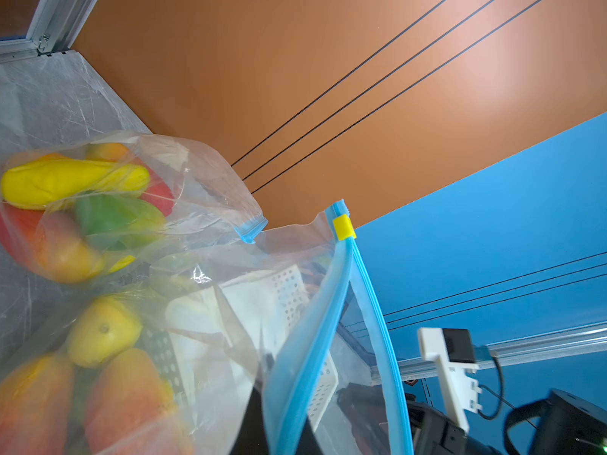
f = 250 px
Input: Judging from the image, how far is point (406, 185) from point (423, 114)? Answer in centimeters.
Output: 13.3 centimeters
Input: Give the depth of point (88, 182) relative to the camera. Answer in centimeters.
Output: 22.6 centimeters
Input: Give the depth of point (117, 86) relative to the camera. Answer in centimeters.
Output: 44.0 centimeters
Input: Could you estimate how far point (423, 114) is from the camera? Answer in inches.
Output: 18.2 inches
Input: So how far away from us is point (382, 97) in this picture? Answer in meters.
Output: 0.449 meters
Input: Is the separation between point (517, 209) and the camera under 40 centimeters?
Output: no
